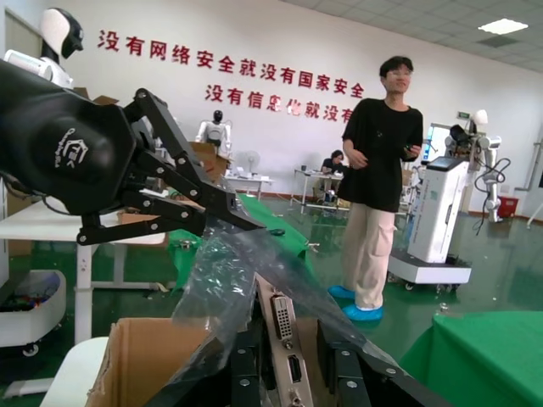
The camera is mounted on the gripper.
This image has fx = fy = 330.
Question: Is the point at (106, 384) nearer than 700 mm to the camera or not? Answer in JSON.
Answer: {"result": true}

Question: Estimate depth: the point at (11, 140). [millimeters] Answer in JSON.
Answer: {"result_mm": 207}

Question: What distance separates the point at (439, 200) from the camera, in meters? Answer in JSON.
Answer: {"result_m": 2.852}

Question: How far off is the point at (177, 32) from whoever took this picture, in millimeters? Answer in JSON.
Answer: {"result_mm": 5832}

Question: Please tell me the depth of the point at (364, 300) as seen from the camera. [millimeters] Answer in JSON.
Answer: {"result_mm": 2328}

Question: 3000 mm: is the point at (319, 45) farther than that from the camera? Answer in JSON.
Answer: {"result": true}

